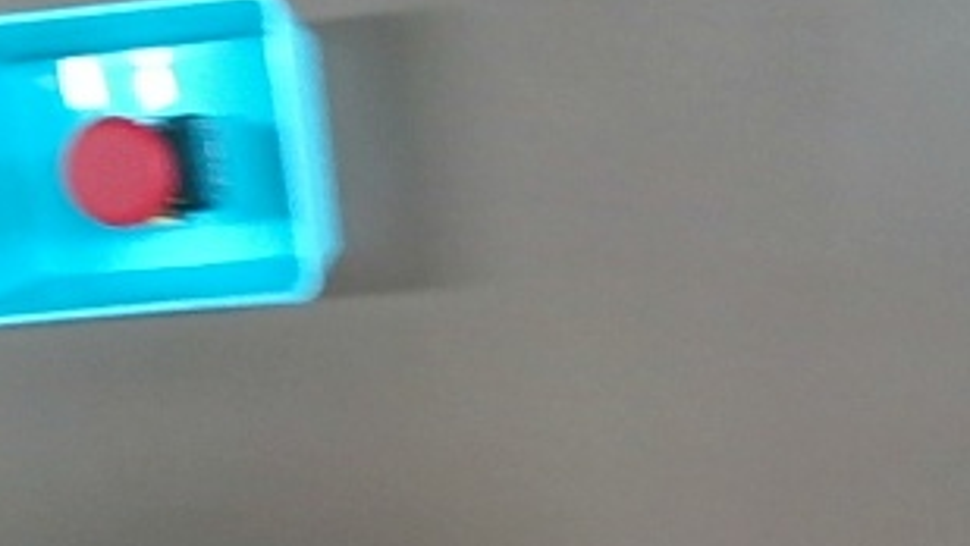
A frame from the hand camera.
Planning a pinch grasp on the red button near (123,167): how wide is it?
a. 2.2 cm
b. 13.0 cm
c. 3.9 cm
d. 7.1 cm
c
